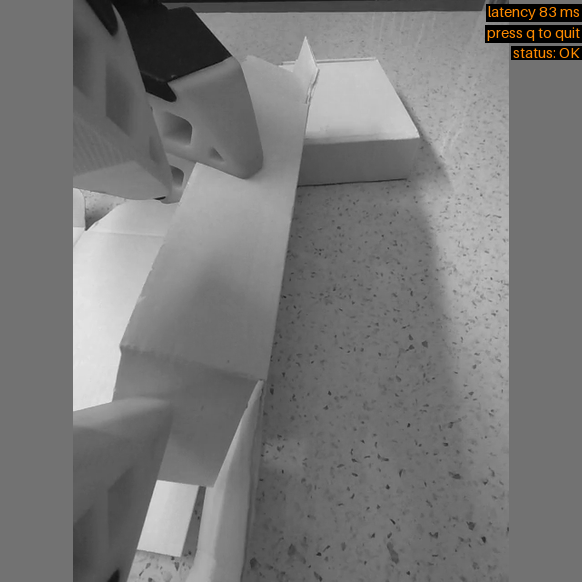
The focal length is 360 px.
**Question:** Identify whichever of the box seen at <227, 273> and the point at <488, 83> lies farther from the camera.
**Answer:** the point at <488, 83>

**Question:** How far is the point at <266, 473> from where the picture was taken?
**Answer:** roughly 0.174 m

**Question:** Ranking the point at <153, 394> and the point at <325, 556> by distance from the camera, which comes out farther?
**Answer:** the point at <325, 556>

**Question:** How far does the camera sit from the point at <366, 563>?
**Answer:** roughly 0.152 m

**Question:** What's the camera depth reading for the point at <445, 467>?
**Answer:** roughly 0.174 m

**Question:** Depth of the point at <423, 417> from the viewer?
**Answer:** roughly 0.189 m

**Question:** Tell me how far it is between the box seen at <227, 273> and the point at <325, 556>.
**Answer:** roughly 0.134 m

